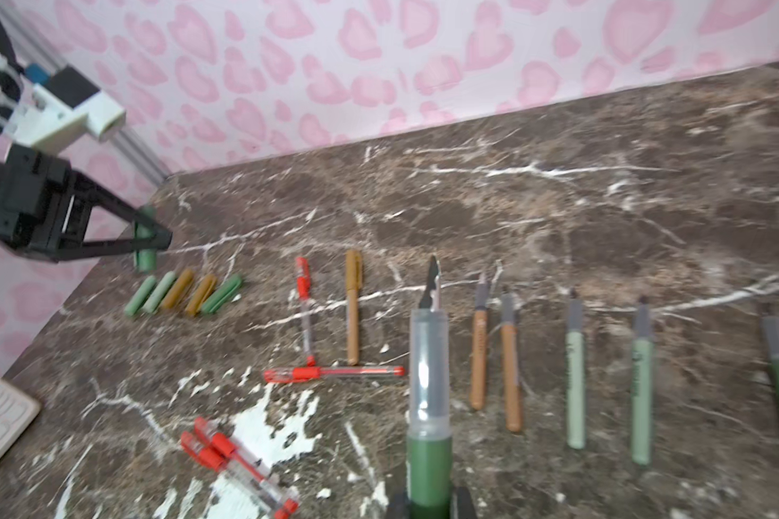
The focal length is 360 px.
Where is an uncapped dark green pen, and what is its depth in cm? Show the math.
Pixel: (428, 455)
Edges: (408, 426), (449, 426)
Size in the image = 449 - 408 = 41 px
Real size ~ 1.0 cm
Distance = focal length * real size / size in the image = 360 * 1.0 / 41 = 8.8 cm
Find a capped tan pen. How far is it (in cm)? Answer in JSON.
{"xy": [352, 307], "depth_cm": 37.1}
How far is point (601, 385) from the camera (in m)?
0.267
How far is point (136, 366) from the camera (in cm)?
43.6
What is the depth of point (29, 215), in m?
0.254
